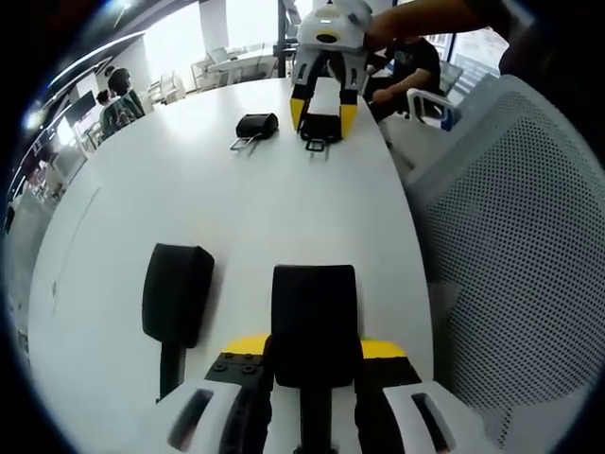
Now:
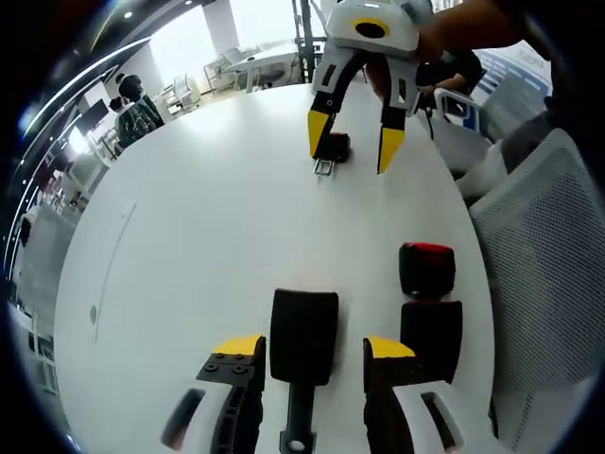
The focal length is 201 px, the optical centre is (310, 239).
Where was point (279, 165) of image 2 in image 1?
[210, 143]
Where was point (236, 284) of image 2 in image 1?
[146, 243]
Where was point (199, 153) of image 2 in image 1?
[154, 139]
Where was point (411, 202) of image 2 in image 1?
[328, 167]
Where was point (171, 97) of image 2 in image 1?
[157, 94]
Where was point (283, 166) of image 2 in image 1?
[212, 144]
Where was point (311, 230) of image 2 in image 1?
[215, 194]
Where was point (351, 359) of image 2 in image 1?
[224, 327]
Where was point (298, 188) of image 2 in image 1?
[217, 160]
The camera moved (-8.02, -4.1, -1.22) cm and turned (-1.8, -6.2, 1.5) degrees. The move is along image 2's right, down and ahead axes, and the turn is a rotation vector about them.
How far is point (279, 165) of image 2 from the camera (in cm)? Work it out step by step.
Match in image 1: (210, 143)
Lens distortion: too large to triangulate
Depth by eye: about 26.4 cm
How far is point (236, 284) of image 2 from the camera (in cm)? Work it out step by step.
Match in image 1: (146, 243)
Lens distortion: too large to triangulate
Depth by eye: about 18.8 cm
